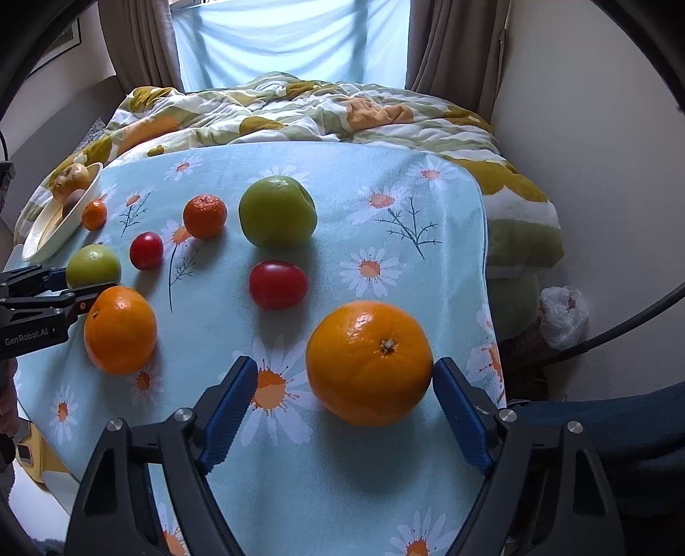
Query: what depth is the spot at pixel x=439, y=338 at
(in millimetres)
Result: 151
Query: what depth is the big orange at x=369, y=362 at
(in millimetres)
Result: 97
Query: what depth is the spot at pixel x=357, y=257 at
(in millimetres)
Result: 183
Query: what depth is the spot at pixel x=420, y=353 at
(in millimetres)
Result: 103
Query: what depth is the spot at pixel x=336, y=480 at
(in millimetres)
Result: 110
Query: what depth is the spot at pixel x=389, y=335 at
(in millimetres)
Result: 102
